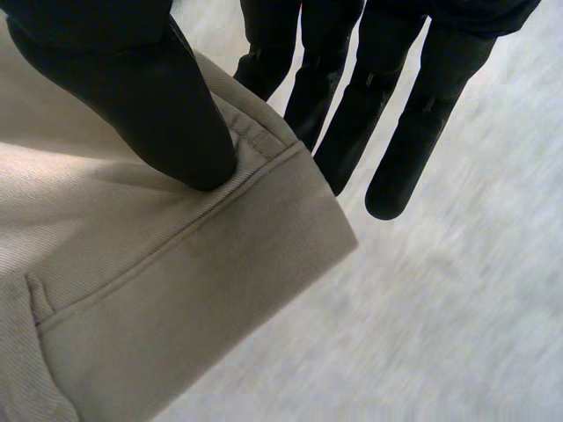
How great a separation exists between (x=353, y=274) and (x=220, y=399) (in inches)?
13.46

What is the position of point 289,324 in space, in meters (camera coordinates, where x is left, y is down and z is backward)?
(-0.022, 0.220, -0.654)

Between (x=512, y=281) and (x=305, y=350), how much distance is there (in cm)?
38.5

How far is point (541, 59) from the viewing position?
68.1cm

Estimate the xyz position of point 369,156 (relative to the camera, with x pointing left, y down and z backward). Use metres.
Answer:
(-0.185, -0.105, -0.700)

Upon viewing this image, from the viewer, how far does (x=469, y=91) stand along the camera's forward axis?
69.1 cm

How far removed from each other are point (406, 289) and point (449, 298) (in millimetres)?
73

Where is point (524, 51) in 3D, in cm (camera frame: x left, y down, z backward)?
(-49.6, -31.6, -69.1)

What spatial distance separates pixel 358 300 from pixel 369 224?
14.4 cm

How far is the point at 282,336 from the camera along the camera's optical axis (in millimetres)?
651

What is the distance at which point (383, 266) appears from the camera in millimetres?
646

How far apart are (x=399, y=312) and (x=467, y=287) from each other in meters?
0.127

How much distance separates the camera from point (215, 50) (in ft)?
2.726

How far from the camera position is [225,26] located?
2.763 ft

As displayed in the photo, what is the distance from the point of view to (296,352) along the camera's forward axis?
64.0 centimetres

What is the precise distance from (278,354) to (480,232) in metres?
0.435

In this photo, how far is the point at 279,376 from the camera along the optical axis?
0.636 m

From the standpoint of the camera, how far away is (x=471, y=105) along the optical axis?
0.685 m
